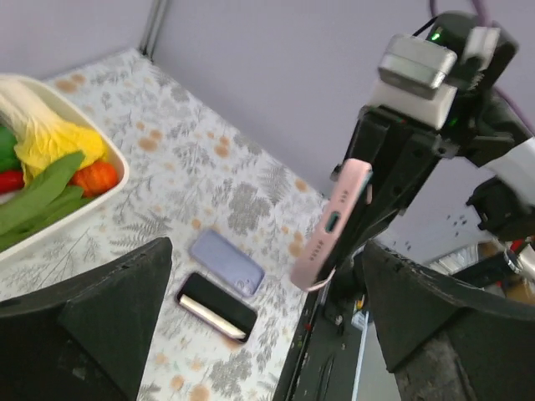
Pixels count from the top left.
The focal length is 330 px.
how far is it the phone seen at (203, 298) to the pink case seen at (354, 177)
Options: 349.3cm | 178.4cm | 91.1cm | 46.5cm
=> 46.5cm
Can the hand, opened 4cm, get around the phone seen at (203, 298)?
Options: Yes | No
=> No
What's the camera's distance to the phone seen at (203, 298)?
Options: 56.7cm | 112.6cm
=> 56.7cm
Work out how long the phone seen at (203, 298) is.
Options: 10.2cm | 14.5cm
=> 14.5cm
